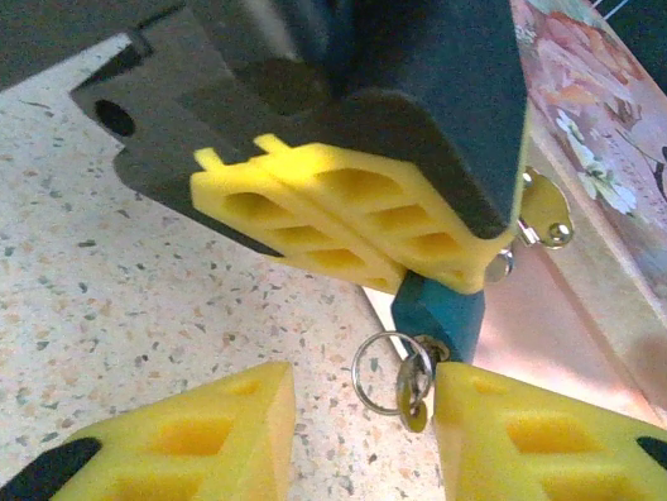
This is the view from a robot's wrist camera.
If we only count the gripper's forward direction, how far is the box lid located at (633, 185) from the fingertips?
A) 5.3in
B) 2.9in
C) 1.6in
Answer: B
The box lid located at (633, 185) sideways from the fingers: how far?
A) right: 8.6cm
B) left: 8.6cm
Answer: A
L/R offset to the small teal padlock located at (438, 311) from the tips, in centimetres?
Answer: Right: 1.4cm
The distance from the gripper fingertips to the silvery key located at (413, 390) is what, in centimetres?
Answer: 0.9cm
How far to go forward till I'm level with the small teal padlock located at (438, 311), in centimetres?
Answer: 0.9cm
